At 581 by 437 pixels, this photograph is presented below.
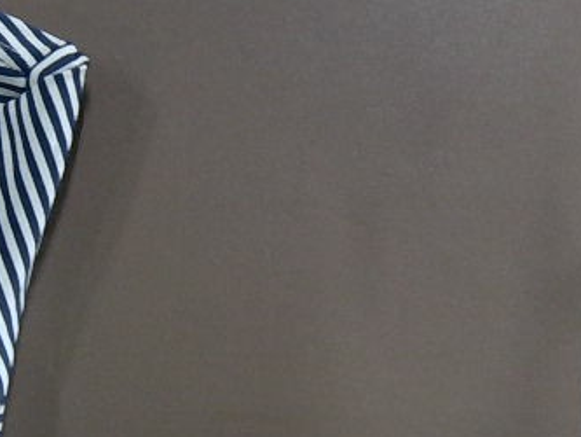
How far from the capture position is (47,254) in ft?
0.954

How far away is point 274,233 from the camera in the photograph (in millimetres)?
286

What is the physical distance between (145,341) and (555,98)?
166 millimetres

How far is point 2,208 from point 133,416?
0.284 feet

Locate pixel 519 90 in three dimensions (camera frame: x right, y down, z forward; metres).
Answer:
(0.079, -0.044, 0.287)

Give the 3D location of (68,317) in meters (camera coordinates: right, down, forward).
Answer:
(-0.080, 0.036, 0.288)

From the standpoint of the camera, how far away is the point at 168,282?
0.940 feet

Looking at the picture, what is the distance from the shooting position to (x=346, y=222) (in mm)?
285

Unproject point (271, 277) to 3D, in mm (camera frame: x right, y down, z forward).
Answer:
(-7, 21, 285)

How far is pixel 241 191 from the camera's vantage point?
28.8 cm

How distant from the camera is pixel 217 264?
286 mm

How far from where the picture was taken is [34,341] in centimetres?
28.8

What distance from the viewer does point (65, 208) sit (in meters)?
0.292

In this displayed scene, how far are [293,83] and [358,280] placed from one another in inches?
2.90

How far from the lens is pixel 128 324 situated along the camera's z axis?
286 mm

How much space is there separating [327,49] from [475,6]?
2.10 inches

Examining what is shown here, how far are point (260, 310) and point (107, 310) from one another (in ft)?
0.183

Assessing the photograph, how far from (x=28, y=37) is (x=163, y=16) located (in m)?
0.048
